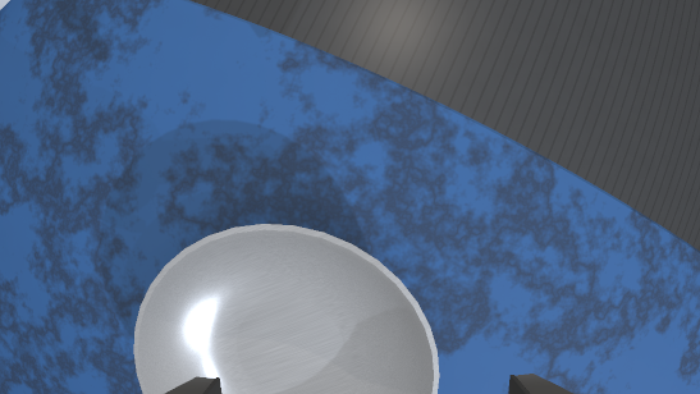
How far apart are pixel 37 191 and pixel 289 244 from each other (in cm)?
20.1

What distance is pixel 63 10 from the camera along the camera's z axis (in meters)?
0.248

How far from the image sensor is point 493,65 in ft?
3.499

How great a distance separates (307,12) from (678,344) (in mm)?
1081

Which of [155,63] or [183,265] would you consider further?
[155,63]

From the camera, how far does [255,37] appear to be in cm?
24.9

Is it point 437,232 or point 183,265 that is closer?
point 183,265

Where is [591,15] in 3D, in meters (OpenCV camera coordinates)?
(0.715, -0.547, 1.051)

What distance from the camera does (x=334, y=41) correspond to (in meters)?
1.068

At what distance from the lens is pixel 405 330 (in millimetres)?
233

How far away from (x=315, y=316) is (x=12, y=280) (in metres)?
0.249

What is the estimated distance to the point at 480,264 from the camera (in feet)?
0.841

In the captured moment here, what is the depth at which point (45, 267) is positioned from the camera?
0.260 meters

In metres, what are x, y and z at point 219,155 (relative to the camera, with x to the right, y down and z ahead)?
(-0.080, -0.026, 0.254)

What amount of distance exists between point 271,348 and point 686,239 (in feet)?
4.677

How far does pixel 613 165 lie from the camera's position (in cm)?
107.9
